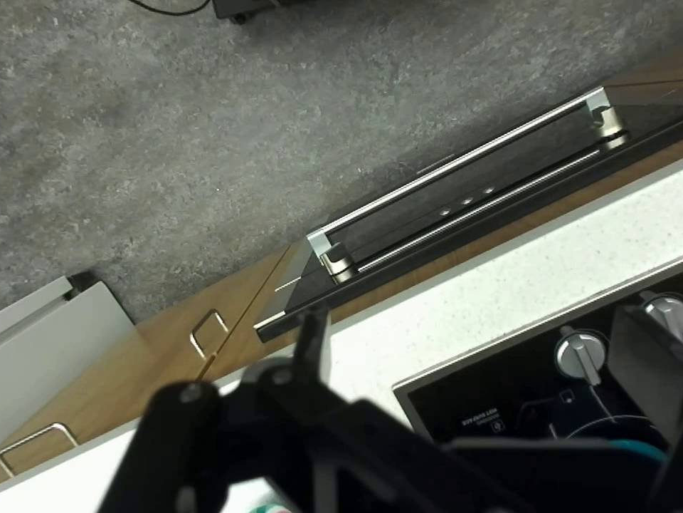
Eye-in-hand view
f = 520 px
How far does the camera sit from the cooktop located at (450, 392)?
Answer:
0.470 m or so.
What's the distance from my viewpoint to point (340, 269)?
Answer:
Point (340, 269) sits about 0.653 m away.
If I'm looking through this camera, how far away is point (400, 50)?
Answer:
1.200 m from the camera.
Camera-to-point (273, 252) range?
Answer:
It's 1.387 m away.
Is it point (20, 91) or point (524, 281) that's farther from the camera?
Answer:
Point (20, 91).
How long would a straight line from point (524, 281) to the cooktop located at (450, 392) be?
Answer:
It comes to 0.121 m.
